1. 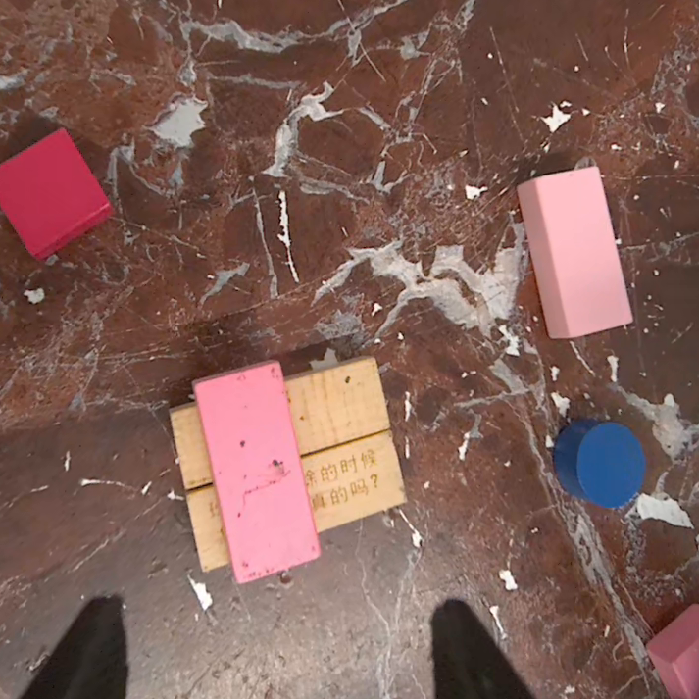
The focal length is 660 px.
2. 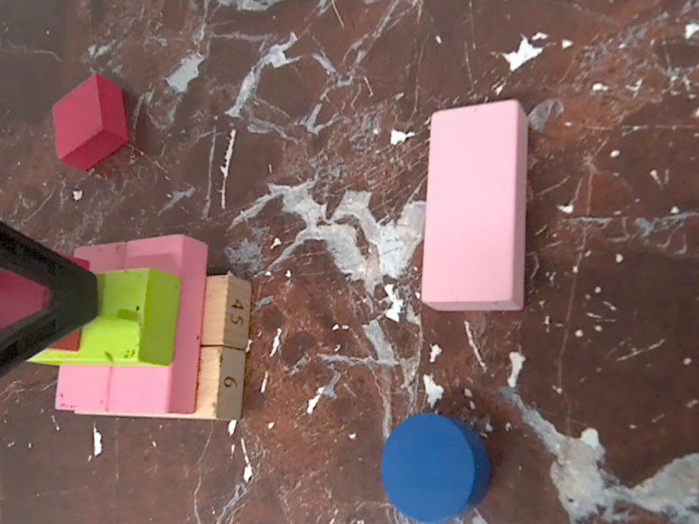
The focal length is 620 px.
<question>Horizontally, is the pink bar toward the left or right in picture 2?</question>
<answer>Right.</answer>
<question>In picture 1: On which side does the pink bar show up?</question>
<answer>Left.</answer>
